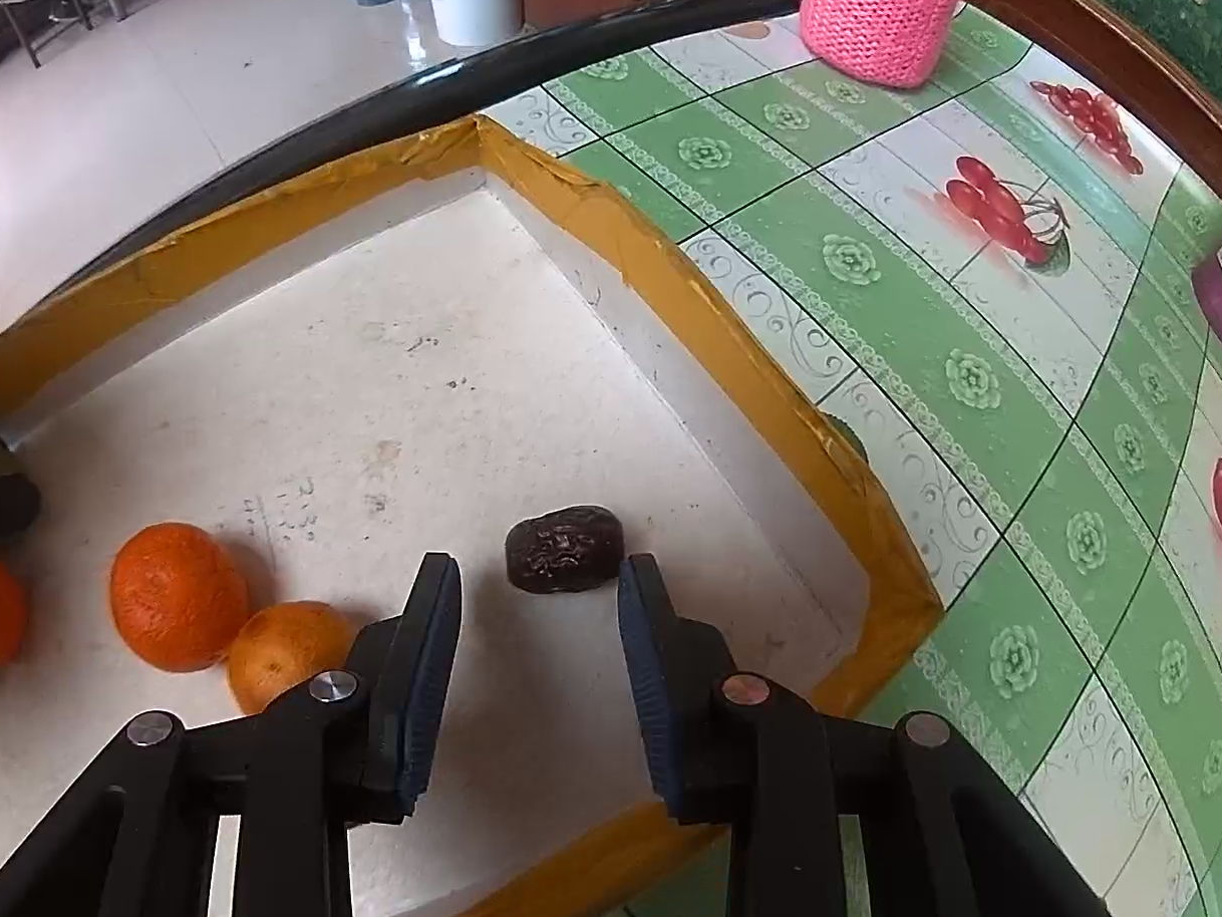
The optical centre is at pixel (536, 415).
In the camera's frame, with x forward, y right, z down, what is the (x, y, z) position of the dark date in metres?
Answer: (0.132, 0.007, 0.030)
